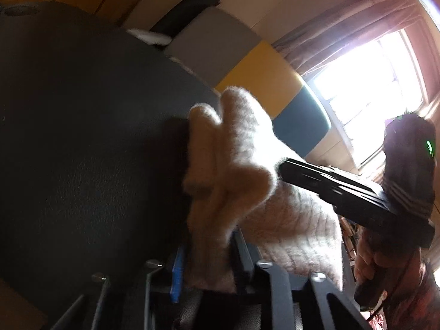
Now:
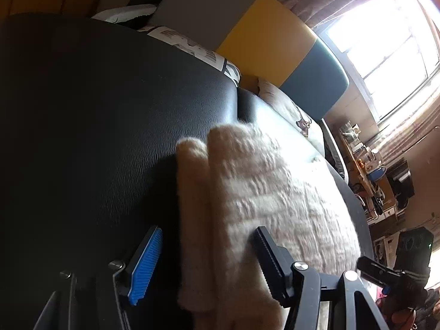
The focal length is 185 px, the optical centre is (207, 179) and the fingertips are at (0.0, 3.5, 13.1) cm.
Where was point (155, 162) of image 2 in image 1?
[165, 119]
